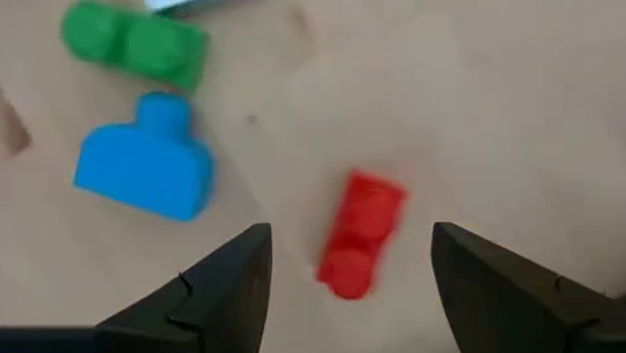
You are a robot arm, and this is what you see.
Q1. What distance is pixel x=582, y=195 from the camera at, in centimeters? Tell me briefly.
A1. Relative to the camera, pixel x=582, y=195 sits at a depth of 24.5 cm.

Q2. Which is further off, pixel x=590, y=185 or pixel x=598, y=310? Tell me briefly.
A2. As for pixel x=590, y=185 and pixel x=598, y=310, the farther away is pixel x=590, y=185.

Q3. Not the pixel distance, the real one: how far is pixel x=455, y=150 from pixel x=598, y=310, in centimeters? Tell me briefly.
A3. The distance from pixel x=455, y=150 to pixel x=598, y=310 is 18.7 cm.

